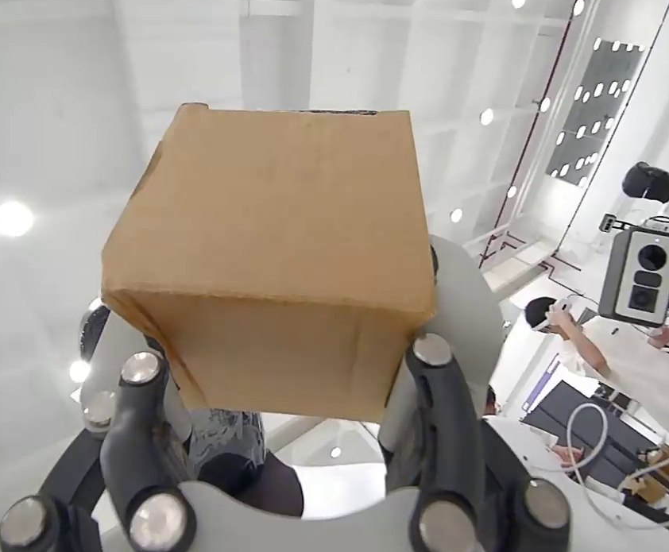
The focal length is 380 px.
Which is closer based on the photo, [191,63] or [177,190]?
[177,190]

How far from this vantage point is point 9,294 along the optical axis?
121.81 inches

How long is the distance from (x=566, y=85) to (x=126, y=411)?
771.1cm

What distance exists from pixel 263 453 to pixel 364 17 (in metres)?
4.61

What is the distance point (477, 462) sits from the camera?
0.07 meters

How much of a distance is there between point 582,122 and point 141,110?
677.7cm

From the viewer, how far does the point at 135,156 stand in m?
3.24

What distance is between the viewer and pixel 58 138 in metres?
2.83

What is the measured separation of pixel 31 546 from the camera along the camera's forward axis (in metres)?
0.06

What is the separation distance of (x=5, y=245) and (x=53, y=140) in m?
0.95

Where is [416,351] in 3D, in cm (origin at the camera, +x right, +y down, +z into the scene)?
(1.8, 1.8, 8.8)

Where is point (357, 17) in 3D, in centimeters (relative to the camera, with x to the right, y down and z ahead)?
(22.7, -268.6, 391.1)

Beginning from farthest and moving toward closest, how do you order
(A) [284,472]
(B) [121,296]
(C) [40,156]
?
(C) [40,156] > (A) [284,472] > (B) [121,296]

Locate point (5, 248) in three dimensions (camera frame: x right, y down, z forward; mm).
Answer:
(-2693, -211, 2940)

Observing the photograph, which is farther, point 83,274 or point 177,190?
point 83,274

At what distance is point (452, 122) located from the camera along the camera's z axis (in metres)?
5.42

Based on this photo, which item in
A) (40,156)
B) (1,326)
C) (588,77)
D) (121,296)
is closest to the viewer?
(121,296)

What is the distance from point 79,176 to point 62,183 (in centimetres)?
14.4

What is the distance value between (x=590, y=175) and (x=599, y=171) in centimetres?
14.6

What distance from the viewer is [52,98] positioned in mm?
2684

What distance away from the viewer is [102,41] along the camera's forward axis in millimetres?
2704

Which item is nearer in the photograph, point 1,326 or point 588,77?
point 1,326

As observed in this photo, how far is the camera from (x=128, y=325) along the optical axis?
97 mm
